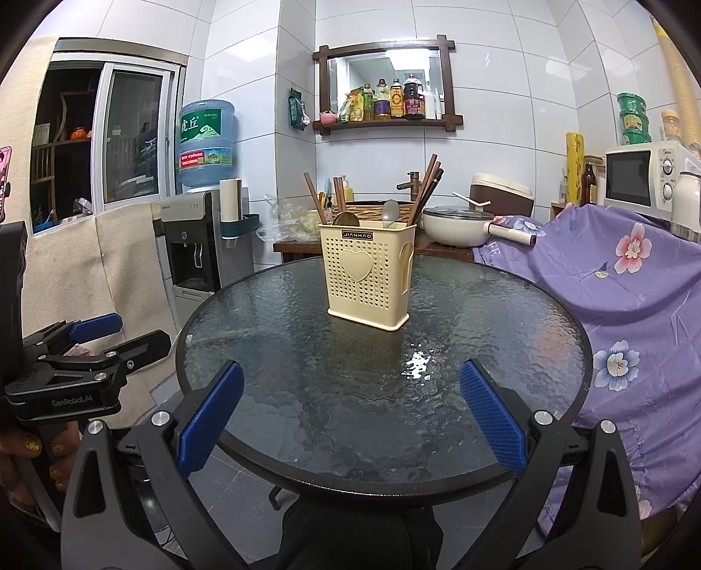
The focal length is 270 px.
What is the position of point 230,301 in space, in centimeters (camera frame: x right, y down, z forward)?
(-25.9, 3.8, 54.3)

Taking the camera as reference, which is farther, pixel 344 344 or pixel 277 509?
pixel 277 509

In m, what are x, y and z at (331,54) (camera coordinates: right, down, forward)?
(-0.105, -1.280, 1.107)

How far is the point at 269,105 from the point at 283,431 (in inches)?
47.86

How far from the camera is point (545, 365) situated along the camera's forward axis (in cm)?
28.8

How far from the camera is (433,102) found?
1041 millimetres

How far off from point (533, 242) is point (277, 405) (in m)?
0.855

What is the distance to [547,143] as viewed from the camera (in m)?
0.972

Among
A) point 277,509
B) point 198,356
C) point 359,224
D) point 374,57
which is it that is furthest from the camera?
point 374,57

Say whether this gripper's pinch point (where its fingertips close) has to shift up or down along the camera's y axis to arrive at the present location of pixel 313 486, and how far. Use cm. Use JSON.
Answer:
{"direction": "down", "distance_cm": 12.6}

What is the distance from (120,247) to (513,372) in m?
1.307

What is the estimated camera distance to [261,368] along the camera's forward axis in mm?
329

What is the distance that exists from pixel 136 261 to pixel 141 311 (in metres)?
0.225

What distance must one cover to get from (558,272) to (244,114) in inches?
55.16

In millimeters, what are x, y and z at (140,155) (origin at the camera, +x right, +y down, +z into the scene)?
(-1020, -622, 907)

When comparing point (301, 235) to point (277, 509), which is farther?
point (301, 235)

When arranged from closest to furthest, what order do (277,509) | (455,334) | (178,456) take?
(178,456) < (455,334) < (277,509)

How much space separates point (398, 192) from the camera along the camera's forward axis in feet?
4.360

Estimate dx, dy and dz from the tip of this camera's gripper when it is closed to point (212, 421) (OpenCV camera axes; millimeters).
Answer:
(-50, 12, -52)

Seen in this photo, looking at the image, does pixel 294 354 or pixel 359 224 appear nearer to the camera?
pixel 294 354

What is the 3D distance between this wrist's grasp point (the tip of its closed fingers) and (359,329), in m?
0.294

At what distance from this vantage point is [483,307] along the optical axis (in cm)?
46.9

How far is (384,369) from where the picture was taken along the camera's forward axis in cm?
32.3

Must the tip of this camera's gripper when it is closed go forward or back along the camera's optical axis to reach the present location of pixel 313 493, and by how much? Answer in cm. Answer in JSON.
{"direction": "forward", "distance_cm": 4.2}

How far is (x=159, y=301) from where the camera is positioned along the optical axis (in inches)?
40.88

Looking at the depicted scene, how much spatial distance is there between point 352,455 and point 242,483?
2.803ft

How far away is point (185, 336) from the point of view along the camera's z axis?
1.314 ft
